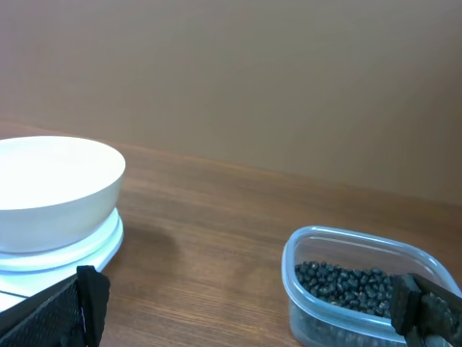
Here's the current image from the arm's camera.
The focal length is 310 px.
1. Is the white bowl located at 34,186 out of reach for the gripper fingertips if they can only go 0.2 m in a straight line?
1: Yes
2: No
1: Yes
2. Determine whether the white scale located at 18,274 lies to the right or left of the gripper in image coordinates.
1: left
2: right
1: left
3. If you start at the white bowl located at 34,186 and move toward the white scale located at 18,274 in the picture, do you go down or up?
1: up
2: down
2: down
